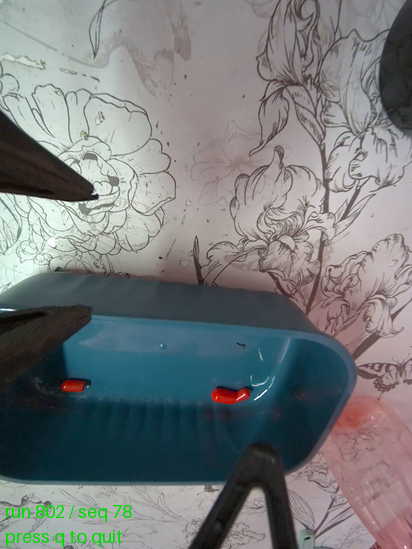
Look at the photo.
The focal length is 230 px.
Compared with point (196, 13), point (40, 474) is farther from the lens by 8 centimetres.
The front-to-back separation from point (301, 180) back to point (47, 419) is 7 centimetres.
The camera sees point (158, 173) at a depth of 15 centimetres.
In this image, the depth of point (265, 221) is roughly 17 centimetres.
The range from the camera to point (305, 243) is 18 centimetres.
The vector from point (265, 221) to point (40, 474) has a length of 25 centimetres.
